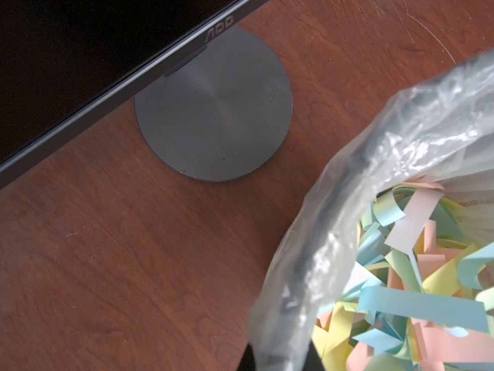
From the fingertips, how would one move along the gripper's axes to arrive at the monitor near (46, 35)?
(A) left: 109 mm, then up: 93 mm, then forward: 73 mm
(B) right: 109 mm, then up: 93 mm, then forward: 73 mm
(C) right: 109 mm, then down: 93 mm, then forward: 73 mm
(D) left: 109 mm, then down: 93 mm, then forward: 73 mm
(A) left: 109 mm, then up: 93 mm, then forward: 73 mm
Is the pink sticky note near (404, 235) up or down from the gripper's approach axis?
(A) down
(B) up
(A) down
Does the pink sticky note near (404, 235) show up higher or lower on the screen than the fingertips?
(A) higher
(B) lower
(A) higher
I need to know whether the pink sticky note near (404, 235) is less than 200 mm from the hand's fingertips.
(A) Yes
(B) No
(A) Yes
